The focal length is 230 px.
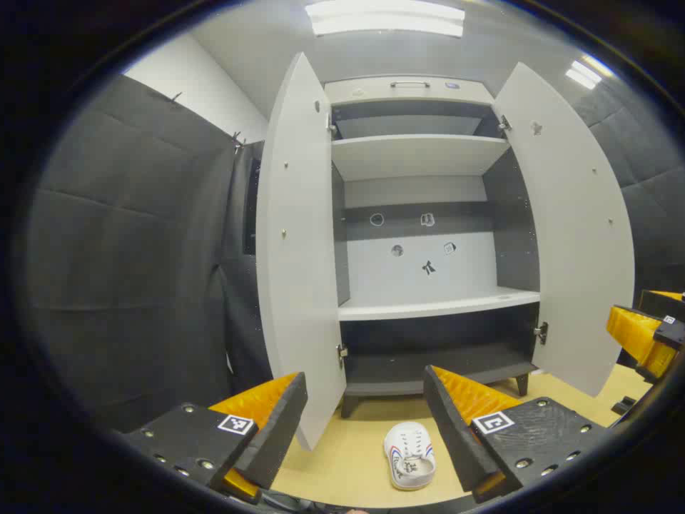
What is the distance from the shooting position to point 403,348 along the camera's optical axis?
2.091ft

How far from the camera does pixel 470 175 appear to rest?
2.237 feet

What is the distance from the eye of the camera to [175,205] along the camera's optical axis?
806mm

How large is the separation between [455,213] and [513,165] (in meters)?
0.280

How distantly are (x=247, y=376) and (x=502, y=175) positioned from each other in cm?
126.0

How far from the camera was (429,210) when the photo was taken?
0.698 metres

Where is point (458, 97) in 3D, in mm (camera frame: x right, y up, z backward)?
(337, 555, -458)

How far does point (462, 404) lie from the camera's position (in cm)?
8.2

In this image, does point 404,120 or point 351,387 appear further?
point 404,120

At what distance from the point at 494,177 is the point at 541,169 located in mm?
262

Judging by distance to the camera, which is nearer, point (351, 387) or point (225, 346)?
point (351, 387)

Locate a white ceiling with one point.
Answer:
[257, 51]

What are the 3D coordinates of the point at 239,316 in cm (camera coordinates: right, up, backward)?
(-41.8, -26.8, -82.3)

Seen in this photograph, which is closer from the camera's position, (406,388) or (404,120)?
(406,388)

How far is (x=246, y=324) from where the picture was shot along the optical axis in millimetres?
817

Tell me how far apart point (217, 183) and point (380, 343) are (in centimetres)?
103.1

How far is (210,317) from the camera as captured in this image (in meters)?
0.826

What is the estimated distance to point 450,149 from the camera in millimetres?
524
